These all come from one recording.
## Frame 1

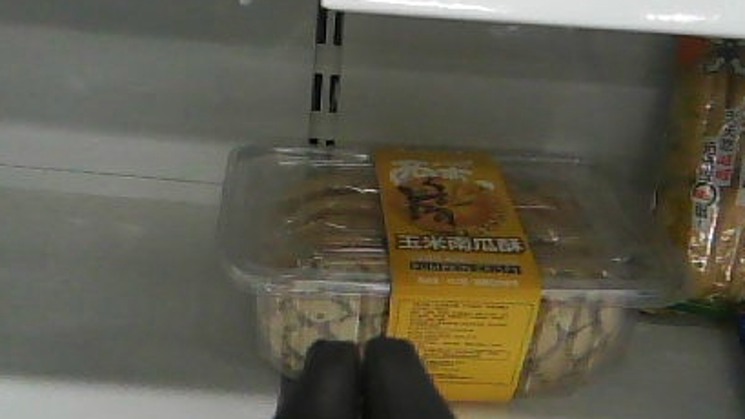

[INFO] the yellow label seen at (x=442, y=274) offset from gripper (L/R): 41 mm to the right
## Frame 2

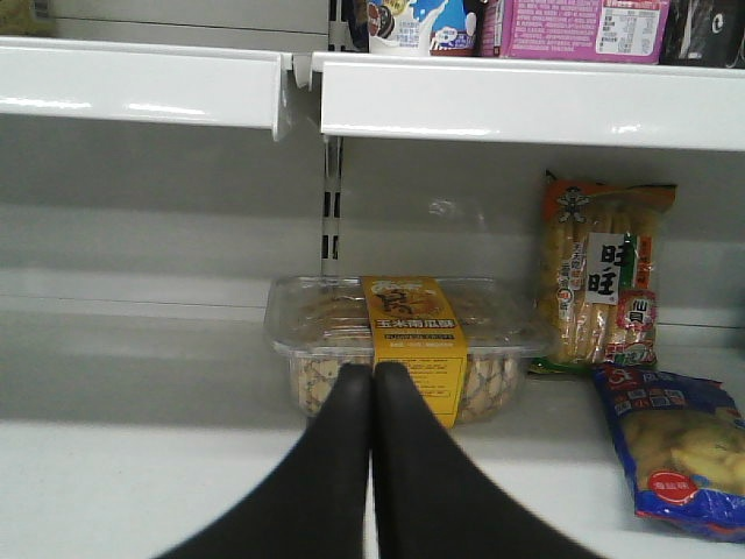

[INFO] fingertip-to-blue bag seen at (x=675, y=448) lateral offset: 228 mm to the right
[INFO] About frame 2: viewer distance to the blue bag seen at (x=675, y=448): 432 mm
